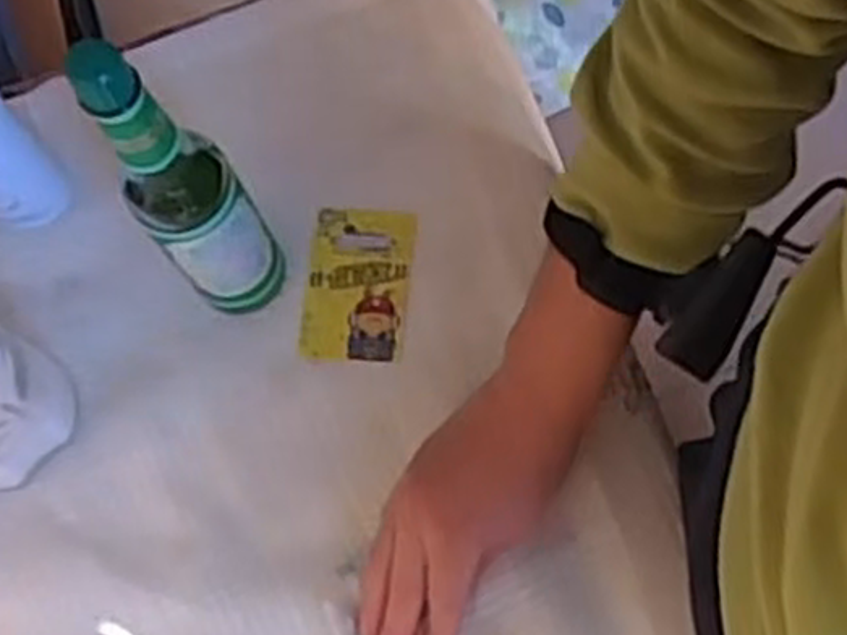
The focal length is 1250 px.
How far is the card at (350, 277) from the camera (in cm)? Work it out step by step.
Endpoints: (357, 209), (357, 363)
True size: about 8.2 cm
Size in the image = 363 - 209 = 154 px
Depth = focal length * true size / size in the image = 1250 * 8.2 / 154 = 66.6 cm
